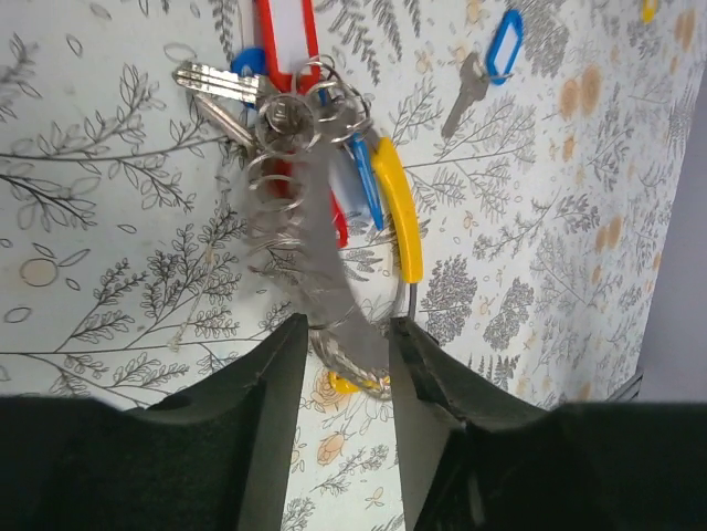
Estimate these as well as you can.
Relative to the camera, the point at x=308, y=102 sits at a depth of 16 cm.
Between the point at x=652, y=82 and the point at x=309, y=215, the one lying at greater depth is the point at x=652, y=82.
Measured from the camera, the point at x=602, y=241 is 45 cm away.
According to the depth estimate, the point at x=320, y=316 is 18 cm from the camera.
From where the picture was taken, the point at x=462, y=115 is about 25 cm away.
